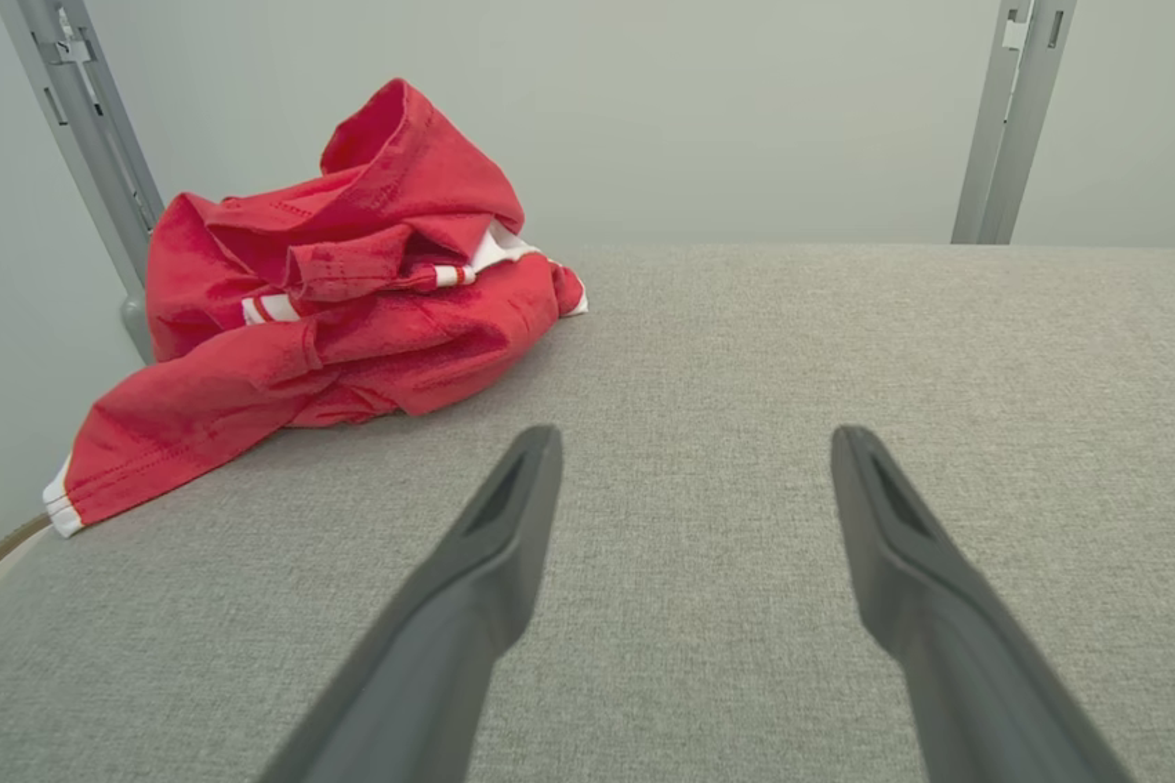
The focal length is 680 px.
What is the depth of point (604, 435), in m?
0.31
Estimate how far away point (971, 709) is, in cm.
6.6
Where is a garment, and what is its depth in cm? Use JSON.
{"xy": [336, 308], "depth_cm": 27.7}
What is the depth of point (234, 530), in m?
0.28
